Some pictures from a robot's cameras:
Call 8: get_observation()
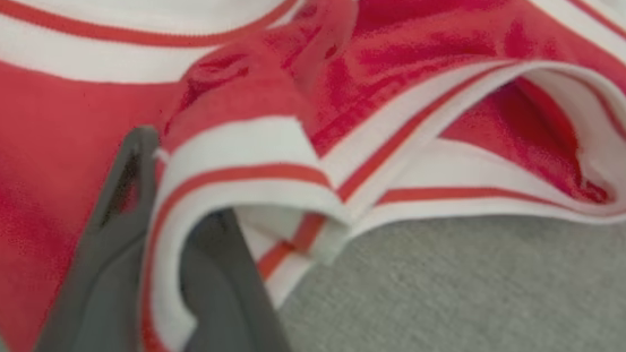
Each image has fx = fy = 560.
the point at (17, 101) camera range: 11.9 cm
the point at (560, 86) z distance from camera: 16.6 cm
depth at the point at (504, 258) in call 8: 17.3 cm
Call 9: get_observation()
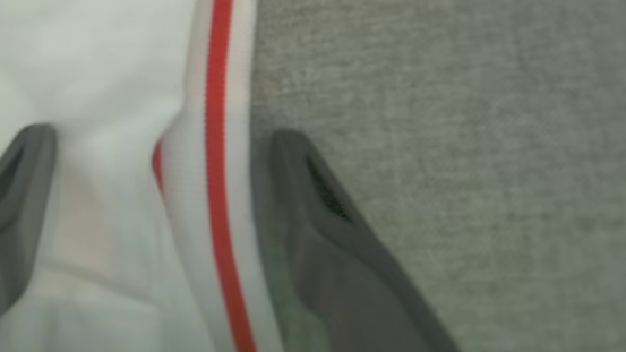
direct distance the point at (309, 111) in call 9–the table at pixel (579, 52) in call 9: 4.6 cm
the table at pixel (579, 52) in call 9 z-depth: 10.4 cm
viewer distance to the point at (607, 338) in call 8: 17.9 cm
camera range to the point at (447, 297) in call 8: 16.4 cm
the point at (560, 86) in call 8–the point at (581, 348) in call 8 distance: 7.1 cm
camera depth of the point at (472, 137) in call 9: 10.3 cm
